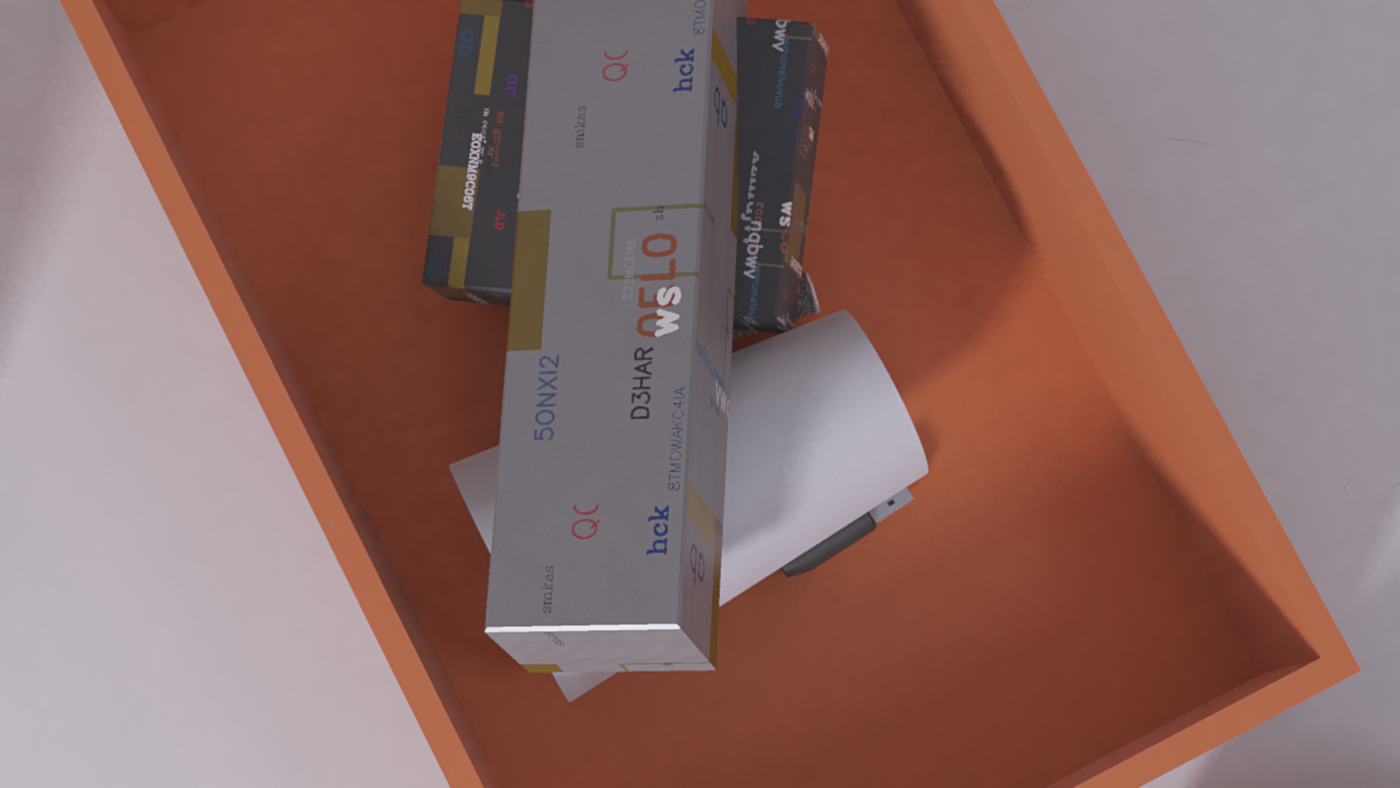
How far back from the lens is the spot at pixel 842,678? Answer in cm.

72.4

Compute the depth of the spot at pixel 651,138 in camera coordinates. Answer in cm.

66.4

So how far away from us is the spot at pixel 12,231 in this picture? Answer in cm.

74.6

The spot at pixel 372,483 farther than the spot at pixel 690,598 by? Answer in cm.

10.3

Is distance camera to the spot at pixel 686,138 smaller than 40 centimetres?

no

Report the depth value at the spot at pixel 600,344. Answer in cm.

64.8

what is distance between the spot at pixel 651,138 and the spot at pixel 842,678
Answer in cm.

15.4

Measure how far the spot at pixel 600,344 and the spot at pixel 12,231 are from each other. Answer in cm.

19.0

